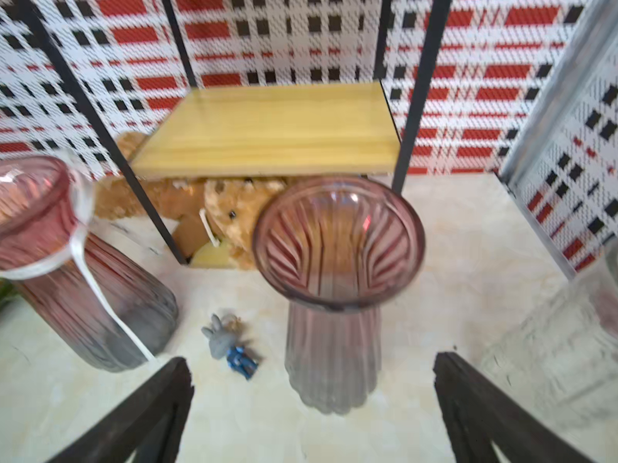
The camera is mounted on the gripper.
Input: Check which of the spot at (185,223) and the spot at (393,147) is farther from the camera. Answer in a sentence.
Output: It would be the spot at (185,223).
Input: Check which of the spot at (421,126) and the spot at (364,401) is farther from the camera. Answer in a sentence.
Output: It would be the spot at (421,126).
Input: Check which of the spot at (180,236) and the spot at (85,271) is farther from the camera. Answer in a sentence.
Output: It would be the spot at (180,236).
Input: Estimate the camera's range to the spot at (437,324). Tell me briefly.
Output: 32.9 centimetres from the camera.
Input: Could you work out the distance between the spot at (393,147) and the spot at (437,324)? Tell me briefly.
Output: Just about 21.4 centimetres.
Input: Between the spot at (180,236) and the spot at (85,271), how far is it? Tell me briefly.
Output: Estimated: 16.0 centimetres.
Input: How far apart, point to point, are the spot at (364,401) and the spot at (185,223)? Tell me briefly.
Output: ~31.6 centimetres
